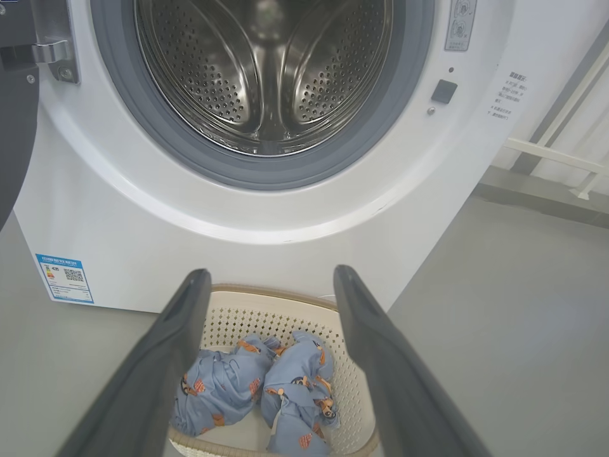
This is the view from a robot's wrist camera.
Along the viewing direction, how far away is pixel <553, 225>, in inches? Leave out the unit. 49.4
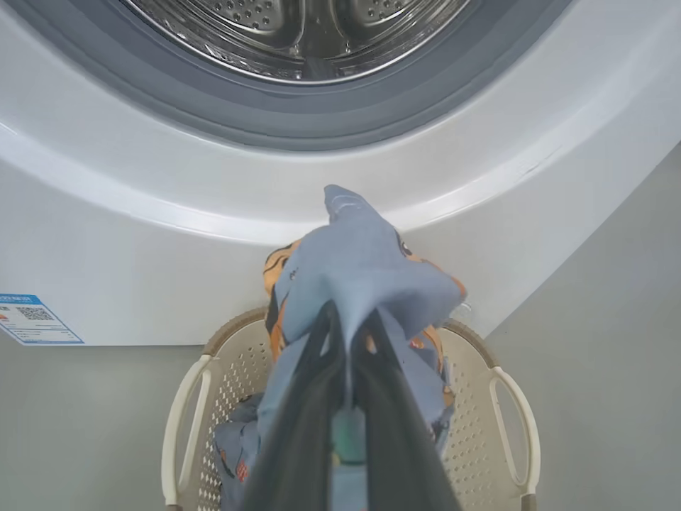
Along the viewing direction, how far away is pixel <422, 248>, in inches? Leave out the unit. 12.4
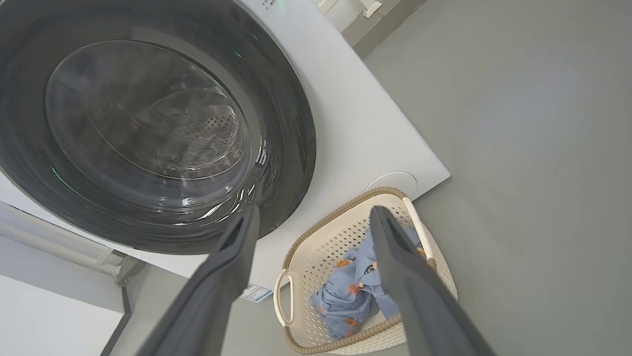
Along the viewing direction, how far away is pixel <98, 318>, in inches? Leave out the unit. 48.5
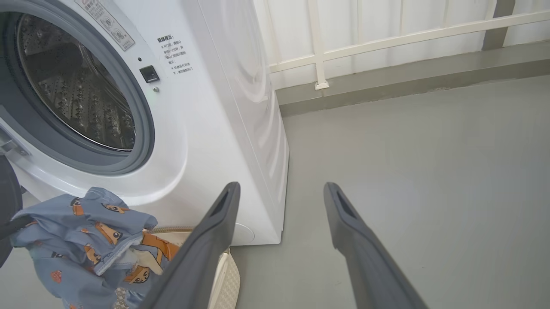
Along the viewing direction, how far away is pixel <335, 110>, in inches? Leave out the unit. 40.4
